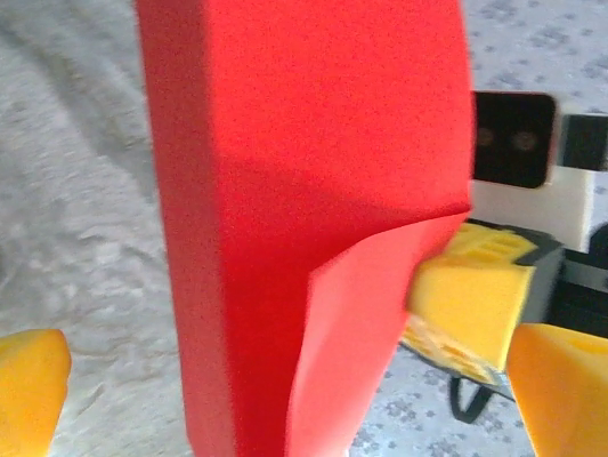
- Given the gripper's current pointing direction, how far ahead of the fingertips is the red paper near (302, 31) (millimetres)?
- 46 millimetres
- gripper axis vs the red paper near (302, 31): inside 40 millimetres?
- no
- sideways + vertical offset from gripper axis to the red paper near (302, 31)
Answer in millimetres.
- right: 4 millimetres, up: 58 millimetres
